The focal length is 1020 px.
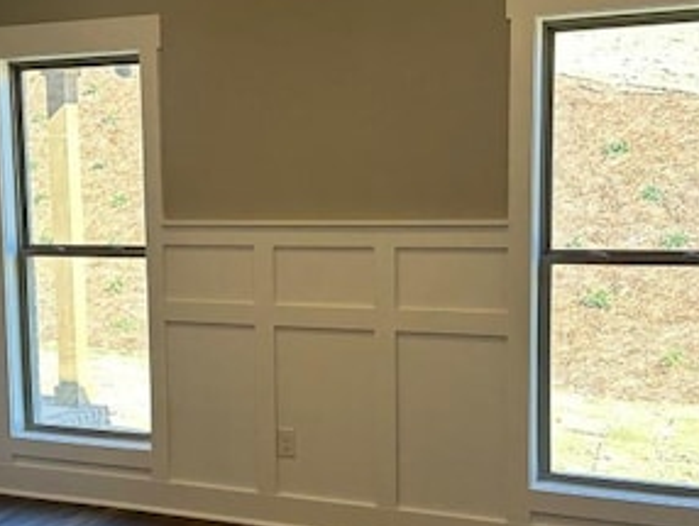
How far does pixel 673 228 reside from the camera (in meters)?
3.70

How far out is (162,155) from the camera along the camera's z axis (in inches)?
167

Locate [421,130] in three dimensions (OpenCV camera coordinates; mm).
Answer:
(263, -493, 3893)

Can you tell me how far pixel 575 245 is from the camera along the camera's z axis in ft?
12.6

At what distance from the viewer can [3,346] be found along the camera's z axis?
4.57 metres

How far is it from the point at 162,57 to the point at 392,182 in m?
1.12

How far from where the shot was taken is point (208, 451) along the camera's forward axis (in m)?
4.29

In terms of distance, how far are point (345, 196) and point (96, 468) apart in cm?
169

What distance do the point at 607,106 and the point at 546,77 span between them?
24 centimetres

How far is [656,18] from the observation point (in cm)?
369

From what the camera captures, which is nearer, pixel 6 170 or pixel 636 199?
pixel 636 199

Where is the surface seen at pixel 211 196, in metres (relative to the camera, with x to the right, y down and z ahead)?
(-0.58, -0.27, 4.21)

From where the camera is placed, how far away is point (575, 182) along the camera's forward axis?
3815mm

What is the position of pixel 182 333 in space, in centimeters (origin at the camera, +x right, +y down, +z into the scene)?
(-72, 30, 430)

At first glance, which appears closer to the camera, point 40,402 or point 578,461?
point 578,461

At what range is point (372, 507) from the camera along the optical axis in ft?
13.3

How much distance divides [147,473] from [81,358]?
24.6 inches

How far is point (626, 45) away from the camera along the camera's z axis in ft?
12.2

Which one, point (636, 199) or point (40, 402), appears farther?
point (40, 402)

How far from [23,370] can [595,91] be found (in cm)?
278

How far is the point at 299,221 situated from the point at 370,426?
0.87 meters
